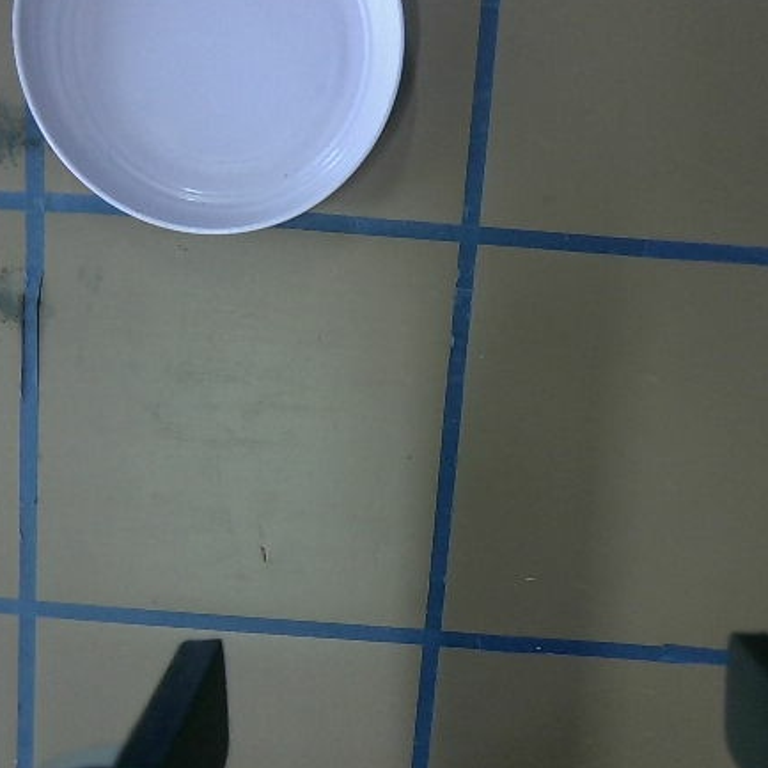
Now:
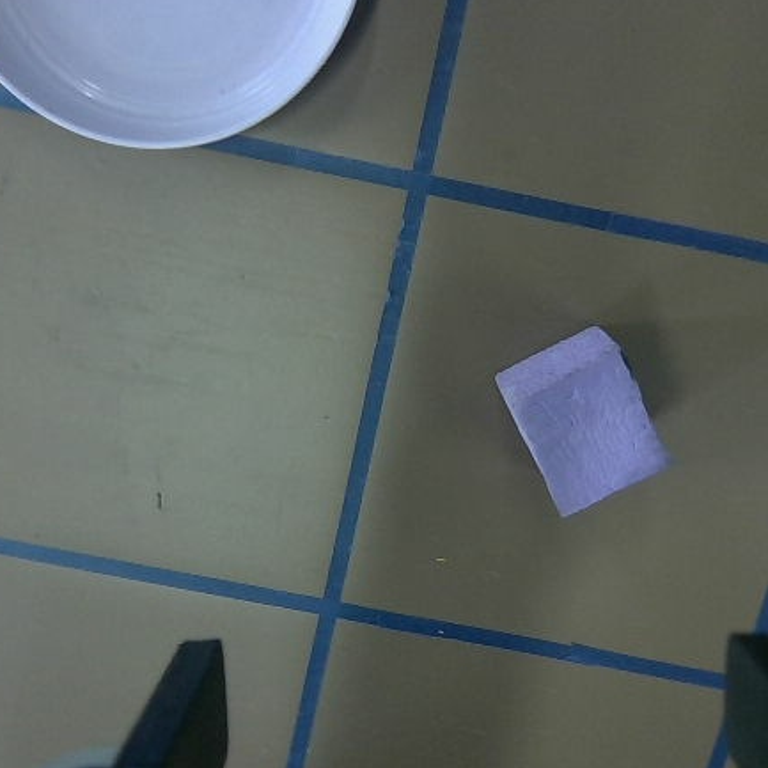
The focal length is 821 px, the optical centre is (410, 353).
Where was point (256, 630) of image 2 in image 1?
[364, 667]
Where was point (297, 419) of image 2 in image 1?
[382, 462]
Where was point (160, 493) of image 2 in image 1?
[263, 547]
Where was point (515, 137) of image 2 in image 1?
[550, 183]
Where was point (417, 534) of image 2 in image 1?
[505, 557]
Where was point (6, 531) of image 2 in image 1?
[123, 600]
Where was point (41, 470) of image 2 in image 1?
[152, 539]
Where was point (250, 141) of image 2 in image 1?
[315, 216]
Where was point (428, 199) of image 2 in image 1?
[479, 248]
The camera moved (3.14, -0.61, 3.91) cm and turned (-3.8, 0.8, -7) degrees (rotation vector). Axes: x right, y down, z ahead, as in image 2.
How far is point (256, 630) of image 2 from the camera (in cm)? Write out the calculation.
In image 1: (364, 667)
Lens distortion: small
With the camera's turn undone = (364, 667) rotated by (3.8, -0.8, 7) degrees = (320, 598)
Parallax in x = 320 - 256 = 64 px
Pixels from centre = 320 - 410 = -90 px
Depth = (focal length * move right - pixels from centre * move ahead) / parallax = (821 * 3.14 - (-90) * 3.91) / 64 = (2577.94 - (-351.9)) / 64 = 2929.84 / 64 = 45.8 cm
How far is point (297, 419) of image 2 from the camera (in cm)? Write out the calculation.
In image 1: (382, 462)
Lens distortion: small
With the camera's turn undone = (382, 462) rotated by (3.8, -0.8, 7) degrees = (361, 402)
Parallax in x = 361 - 297 = 64 px
Pixels from centre = 361 - 410 = -49 px
Depth = (focal length * move right - pixels from centre * move ahead) / parallax = (821 * 3.14 - (-49) * 3.91) / 64 = (2577.94 - (-191.59)) / 64 = 2769.53 / 64 = 43.3 cm
